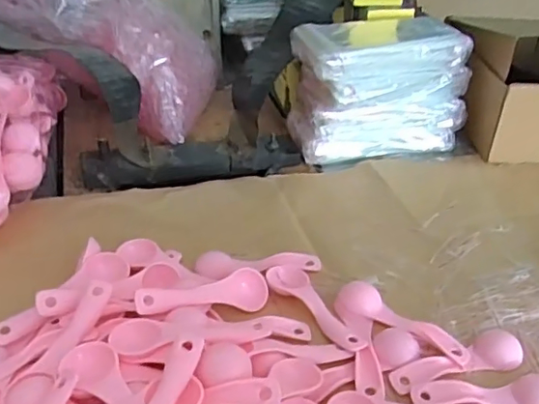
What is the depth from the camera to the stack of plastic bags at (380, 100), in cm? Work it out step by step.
Edges: (287, 117), (466, 117)
Physical span across the view ≈ 21.6 cm
Span in pixels = 466 − 287 = 179 px
Focal length ≈ 570 px
Depth = focal length × physical span ÷ span in pixels = 570 × 21.6 ÷ 179 = 68.8 cm
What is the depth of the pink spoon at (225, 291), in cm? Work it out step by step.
Edges: (134, 293), (268, 290)
Physical span across the view ≈ 10.5 cm
Span in pixels = √((268 − 134)² + (293 − 290)²) = 134 px
Depth = focal length × physical span ÷ span in pixels = 570 × 10.5 ÷ 134 = 44.7 cm
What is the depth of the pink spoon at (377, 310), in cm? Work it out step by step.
Edges: (341, 289), (464, 365)
Physical span across the view ≈ 11.4 cm
Span in pixels = √((464 − 341)² + (365 − 289)²) = 145 px
Depth = focal length × physical span ÷ span in pixels = 570 × 11.4 ÷ 145 = 44.8 cm
